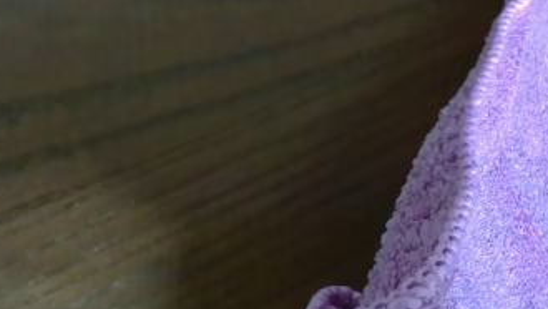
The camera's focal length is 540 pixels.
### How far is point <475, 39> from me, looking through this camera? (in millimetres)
193 millimetres

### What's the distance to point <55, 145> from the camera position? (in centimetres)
16.2 centimetres

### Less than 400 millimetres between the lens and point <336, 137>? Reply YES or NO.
YES

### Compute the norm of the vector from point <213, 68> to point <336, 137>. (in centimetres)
4.4 centimetres

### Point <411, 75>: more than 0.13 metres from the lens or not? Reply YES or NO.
YES

